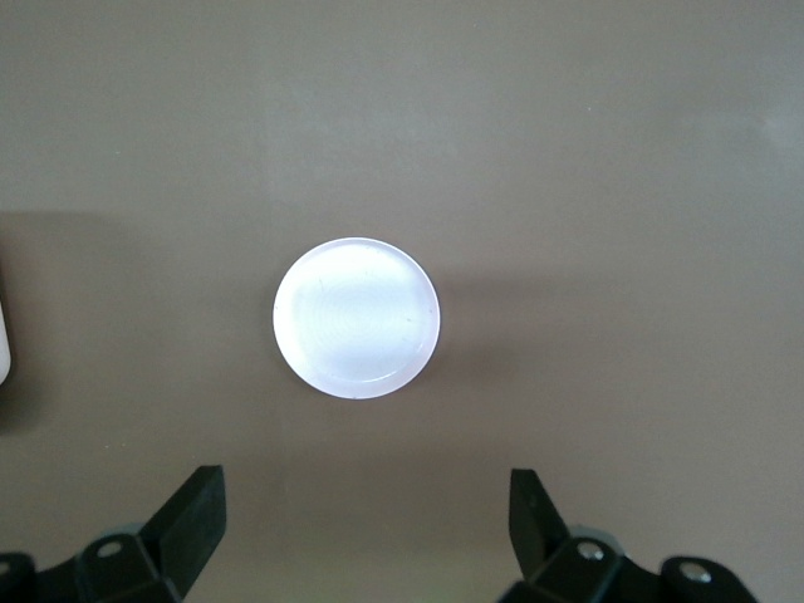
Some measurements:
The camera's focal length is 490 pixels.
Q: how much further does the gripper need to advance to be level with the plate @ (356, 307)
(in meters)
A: Looks like 0.398 m.
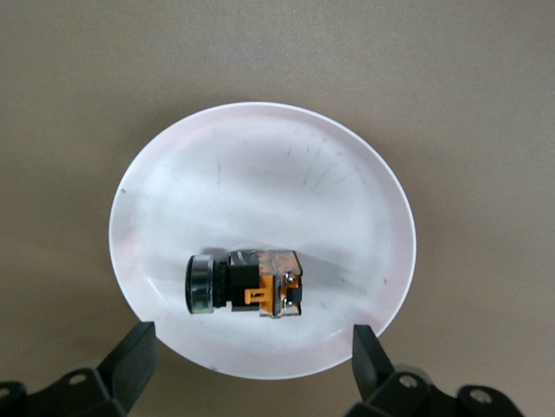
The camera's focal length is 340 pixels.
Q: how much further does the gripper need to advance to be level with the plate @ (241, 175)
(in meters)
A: Looks like 0.050 m.
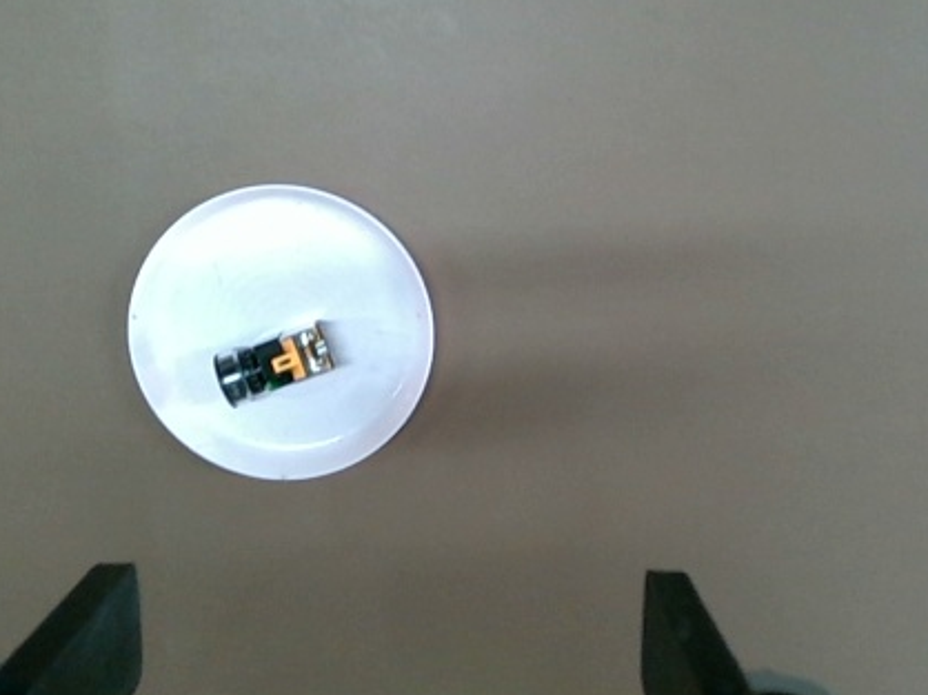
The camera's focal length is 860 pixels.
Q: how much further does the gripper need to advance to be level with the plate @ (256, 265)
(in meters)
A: Looks like 0.375 m.
